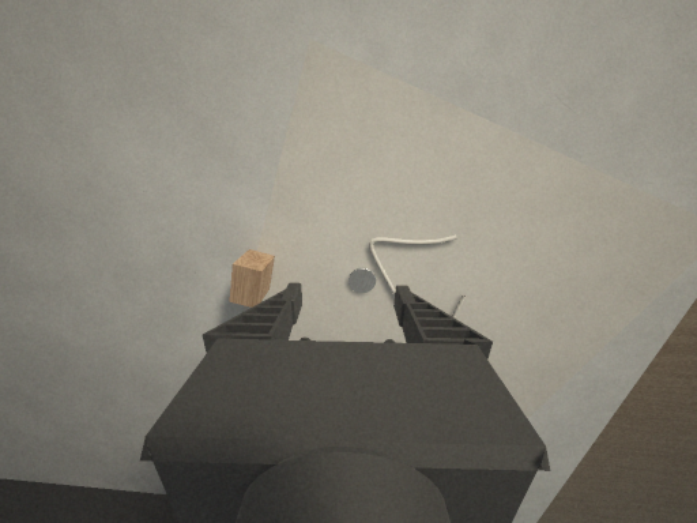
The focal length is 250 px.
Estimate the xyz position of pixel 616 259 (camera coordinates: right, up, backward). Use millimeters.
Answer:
(219, 2, -207)

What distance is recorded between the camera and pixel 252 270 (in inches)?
7.62

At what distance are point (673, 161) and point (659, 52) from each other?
0.237 feet

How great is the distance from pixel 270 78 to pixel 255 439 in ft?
0.657

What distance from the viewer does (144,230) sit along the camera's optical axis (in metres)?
0.220

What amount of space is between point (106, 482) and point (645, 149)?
2.477ft

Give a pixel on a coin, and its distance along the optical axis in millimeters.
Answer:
(362, 279), 225 millimeters

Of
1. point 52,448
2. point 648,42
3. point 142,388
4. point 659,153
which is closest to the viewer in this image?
point 648,42

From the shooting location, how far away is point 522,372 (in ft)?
0.854

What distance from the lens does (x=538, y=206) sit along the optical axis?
19.3 cm

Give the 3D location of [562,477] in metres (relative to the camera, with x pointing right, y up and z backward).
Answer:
(0.278, -0.279, -0.328)

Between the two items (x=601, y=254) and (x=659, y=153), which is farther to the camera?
(x=601, y=254)

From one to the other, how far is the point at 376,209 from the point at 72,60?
0.760 ft

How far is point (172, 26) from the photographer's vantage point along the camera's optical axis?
161 millimetres

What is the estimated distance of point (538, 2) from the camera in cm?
14.7

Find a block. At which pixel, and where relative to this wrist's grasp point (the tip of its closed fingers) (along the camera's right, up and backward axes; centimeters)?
(251, 278), offset (-7.5, 0.9, -3.1)

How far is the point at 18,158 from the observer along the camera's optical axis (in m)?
0.200

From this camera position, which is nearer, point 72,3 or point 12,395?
point 72,3

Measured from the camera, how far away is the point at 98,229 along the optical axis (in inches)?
8.72
